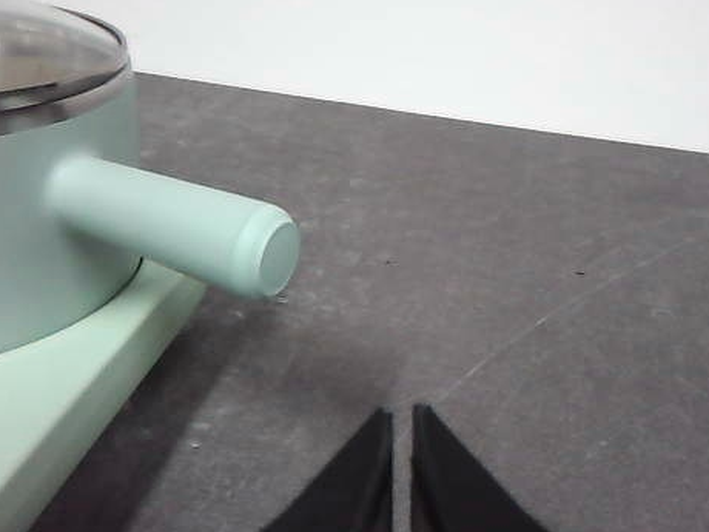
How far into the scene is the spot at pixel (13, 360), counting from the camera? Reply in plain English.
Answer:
Roughly 25.5 cm.
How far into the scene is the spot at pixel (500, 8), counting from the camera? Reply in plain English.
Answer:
Roughly 66.1 cm.
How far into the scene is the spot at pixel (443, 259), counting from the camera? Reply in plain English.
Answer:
Roughly 45.7 cm.
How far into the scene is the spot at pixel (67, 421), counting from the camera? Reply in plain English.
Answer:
Roughly 23.7 cm.
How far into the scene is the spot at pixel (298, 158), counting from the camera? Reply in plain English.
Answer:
Roughly 59.3 cm.
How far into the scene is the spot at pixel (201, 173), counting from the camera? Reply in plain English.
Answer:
Roughly 54.8 cm.
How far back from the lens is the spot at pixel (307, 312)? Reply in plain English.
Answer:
It's about 39.4 cm away.
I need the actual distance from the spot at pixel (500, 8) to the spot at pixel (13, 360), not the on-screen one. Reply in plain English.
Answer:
Roughly 55.8 cm.
